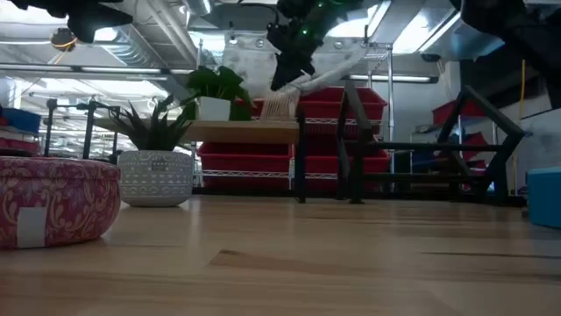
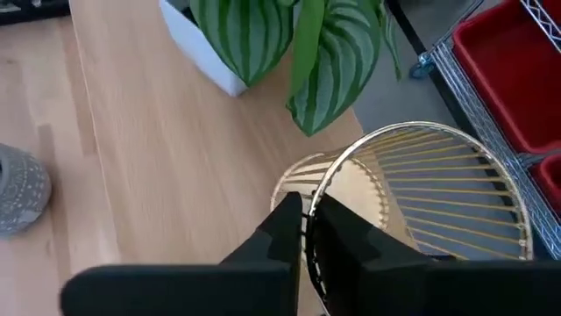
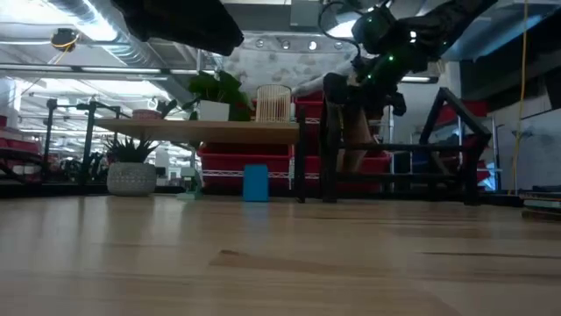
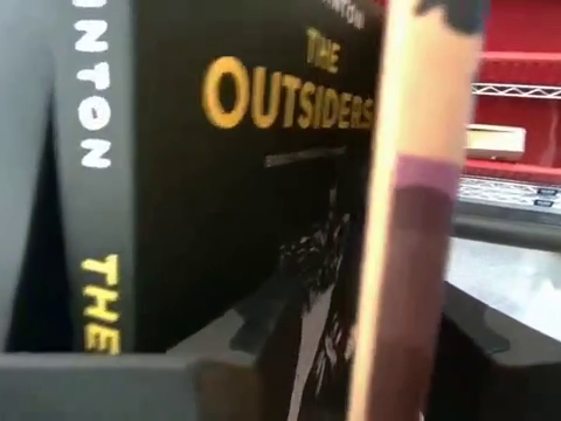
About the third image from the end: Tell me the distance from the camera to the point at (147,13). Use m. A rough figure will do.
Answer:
0.25
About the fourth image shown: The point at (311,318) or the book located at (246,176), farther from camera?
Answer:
point at (311,318)
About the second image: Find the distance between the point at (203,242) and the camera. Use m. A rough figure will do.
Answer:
0.19
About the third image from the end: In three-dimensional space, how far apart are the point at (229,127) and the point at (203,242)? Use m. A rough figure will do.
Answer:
0.09
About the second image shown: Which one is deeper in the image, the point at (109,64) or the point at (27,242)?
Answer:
point at (27,242)
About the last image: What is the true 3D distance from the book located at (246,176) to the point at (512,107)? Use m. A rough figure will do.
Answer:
1.27
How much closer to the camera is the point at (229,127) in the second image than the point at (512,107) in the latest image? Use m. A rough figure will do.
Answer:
0.87
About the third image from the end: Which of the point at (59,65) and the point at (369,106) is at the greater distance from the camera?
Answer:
point at (369,106)
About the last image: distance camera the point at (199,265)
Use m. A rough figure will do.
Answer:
0.08
